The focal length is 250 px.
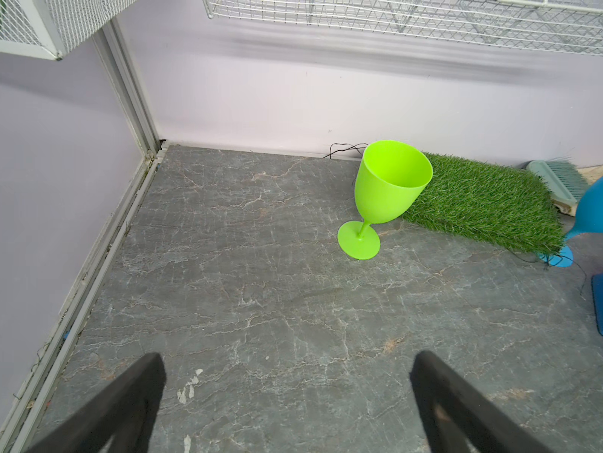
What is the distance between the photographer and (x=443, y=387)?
8.1cm

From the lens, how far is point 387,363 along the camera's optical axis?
349 millimetres

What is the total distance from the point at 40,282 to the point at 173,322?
0.619 ft

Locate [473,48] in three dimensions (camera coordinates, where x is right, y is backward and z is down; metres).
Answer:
(0.296, -0.459, -0.288)

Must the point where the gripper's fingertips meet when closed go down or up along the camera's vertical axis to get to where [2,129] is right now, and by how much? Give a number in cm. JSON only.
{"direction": "up", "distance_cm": 15.2}

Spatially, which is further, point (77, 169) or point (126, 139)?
point (126, 139)

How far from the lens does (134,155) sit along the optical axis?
50.9cm

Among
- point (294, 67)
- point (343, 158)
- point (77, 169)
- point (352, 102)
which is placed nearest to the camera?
point (77, 169)

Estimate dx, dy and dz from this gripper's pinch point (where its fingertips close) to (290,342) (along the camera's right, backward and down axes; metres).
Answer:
(-0.009, -0.250, 0.098)

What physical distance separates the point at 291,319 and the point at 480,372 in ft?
0.85

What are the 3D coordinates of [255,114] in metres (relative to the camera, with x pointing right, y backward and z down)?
(-0.099, -0.529, -0.222)

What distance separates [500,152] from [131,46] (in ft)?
2.60

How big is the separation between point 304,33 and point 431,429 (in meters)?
0.51

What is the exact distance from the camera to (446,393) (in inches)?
3.15

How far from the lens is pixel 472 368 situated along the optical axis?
360mm

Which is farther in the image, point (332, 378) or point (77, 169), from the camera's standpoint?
point (77, 169)

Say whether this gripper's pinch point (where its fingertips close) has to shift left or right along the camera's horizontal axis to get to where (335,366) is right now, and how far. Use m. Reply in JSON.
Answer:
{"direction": "right", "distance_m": 0.050}

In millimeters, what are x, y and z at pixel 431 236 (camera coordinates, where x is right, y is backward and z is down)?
(233, -481, 16)

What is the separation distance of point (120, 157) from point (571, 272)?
33.08 inches

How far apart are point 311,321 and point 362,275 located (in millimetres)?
112

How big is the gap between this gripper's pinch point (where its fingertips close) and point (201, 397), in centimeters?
27.2

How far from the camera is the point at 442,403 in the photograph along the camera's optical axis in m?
0.08

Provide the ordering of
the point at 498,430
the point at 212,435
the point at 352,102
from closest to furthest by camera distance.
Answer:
the point at 498,430
the point at 212,435
the point at 352,102

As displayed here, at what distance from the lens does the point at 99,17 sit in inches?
7.55

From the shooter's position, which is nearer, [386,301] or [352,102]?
[386,301]

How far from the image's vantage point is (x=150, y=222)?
0.42 metres

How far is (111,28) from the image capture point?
38.8cm
